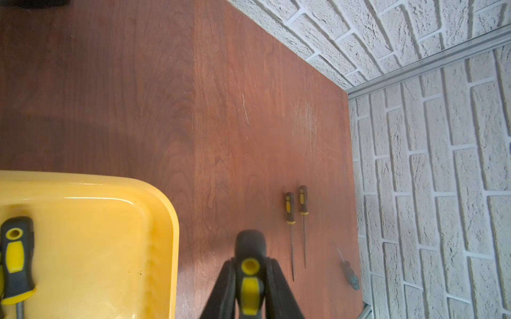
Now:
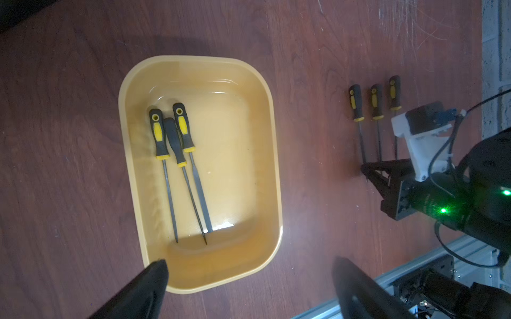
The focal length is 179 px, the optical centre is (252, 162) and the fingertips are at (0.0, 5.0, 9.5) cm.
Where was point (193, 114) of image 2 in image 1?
[56, 228]
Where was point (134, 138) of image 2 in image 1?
out of view
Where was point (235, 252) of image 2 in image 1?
out of view
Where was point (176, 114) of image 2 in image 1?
[6, 239]
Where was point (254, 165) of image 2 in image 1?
[145, 298]
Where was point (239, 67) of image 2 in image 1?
[139, 187]
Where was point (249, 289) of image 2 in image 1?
out of view
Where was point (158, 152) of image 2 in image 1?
out of view
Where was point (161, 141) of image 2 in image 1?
out of view
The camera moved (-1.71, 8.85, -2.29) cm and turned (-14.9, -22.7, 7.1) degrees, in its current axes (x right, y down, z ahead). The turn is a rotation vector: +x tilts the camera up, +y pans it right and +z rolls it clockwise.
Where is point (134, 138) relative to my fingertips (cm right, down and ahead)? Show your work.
Same point in image 1: out of view, so can't triangulate
Depth ≈ 19.2 cm
Right of the camera ≈ -12.7 cm
Down from the camera ≈ -2.4 cm
From the fingertips = (right, down, depth) - fingertips = (-12.7, -2.4, 19.2) - (0.0, 5.0, 9.5) = (-12.7, -7.4, 9.7) cm
Between the fingers? no
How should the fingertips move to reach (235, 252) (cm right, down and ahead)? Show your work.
Same point in image 1: out of view, so can't triangulate
Depth ≈ 26.1 cm
Right of the camera ≈ -2.4 cm
Down from the camera ≈ 12.3 cm
From the fingertips = (right, down, depth) - fingertips = (-2.4, 12.3, 26.1) - (0.0, 5.0, 9.5) = (-2.4, 7.3, 16.6) cm
Between the fingers? no
